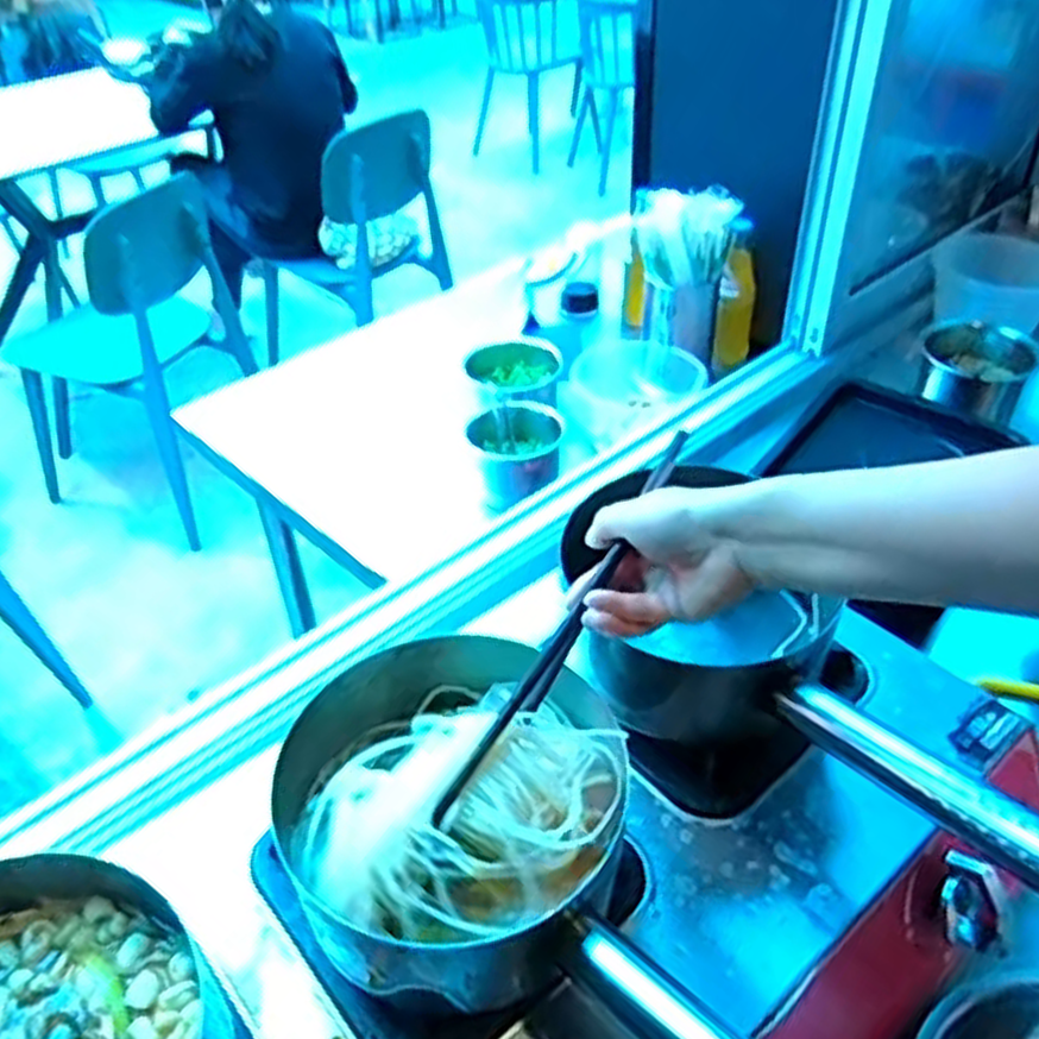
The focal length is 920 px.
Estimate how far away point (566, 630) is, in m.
0.49
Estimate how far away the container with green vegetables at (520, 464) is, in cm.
109.0
